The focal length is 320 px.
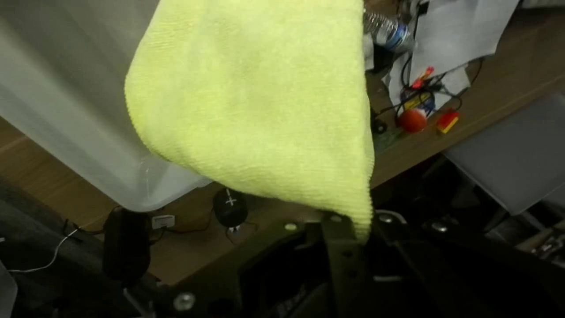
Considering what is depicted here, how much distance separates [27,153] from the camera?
0.71m

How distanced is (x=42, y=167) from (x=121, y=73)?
0.49 m

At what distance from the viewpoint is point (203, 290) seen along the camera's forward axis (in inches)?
3.48

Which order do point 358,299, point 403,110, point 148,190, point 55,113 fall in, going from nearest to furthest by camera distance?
point 358,299
point 55,113
point 148,190
point 403,110

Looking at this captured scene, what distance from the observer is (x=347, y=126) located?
0.14 meters

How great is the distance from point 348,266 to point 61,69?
428 millimetres

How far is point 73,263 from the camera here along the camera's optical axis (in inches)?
79.03

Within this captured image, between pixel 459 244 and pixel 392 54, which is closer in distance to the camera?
pixel 459 244

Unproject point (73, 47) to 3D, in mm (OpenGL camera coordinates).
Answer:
(-248, 133, -382)

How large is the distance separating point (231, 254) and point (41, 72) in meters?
0.39

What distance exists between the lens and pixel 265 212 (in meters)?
1.11

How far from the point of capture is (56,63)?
37.9 centimetres

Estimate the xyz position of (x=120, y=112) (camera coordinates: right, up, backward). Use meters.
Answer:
(-0.227, 0.067, -0.450)

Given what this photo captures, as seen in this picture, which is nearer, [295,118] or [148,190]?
[295,118]

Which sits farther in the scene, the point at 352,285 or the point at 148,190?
the point at 148,190

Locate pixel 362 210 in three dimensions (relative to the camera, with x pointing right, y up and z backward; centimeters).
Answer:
(3.2, -2.0, -13.3)

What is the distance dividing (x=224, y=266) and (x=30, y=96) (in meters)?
0.37

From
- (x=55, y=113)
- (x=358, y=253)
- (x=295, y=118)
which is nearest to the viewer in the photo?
(x=358, y=253)

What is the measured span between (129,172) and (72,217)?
53.0 centimetres

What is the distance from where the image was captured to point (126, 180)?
45.3 centimetres

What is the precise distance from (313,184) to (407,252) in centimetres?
4.9

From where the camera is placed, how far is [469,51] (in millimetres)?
934

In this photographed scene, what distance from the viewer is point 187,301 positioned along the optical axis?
3.33 inches
